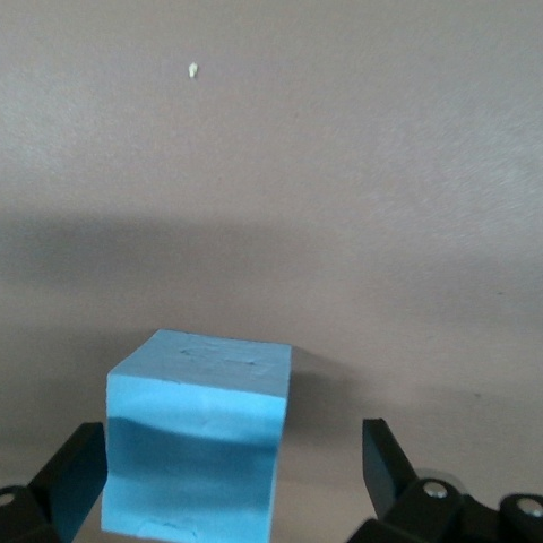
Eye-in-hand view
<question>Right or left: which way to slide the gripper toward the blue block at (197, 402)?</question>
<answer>left</answer>
